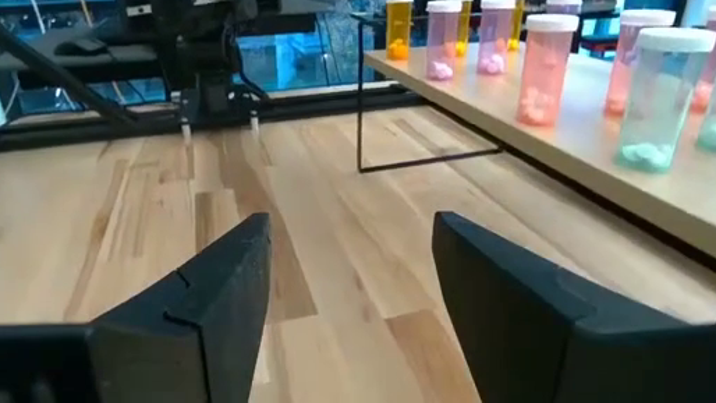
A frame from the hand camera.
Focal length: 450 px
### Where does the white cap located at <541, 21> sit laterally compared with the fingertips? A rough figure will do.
12 cm to the right, roughly.

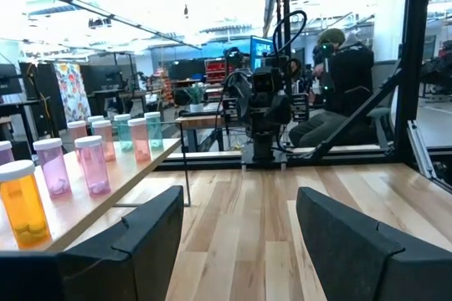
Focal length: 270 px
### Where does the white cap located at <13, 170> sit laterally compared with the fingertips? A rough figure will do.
16 cm to the left, roughly.

